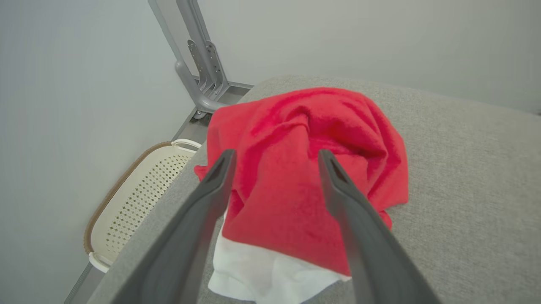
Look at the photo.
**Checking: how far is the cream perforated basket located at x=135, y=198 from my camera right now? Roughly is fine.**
The cream perforated basket located at x=135, y=198 sits about 19 inches away.

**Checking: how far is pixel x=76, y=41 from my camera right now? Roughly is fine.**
Pixel x=76, y=41 sits about 14 inches away.

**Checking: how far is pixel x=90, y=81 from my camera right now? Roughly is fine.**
Pixel x=90, y=81 sits about 15 inches away.

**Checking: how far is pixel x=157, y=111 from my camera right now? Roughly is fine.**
Pixel x=157, y=111 sits about 22 inches away.

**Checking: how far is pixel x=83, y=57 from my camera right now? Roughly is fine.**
Pixel x=83, y=57 sits about 14 inches away.

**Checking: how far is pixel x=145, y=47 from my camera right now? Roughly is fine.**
Pixel x=145, y=47 sits about 19 inches away.

